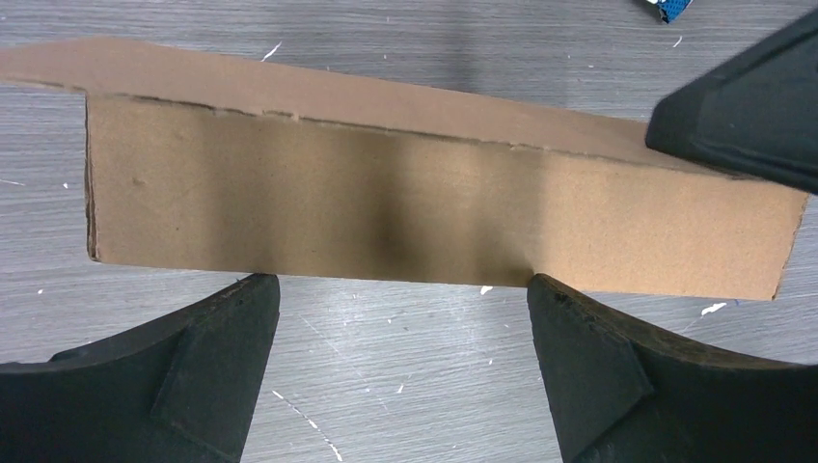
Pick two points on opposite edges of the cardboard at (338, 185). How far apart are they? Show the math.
Actual size ~ 23.1 cm
Endpoints: (87, 146), (787, 257)
Size in pixels = sqrt((787 - 87)**2 + (257 - 146)**2) = 709 px
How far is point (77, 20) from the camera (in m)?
0.27
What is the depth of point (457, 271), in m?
0.14
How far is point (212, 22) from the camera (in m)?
0.28
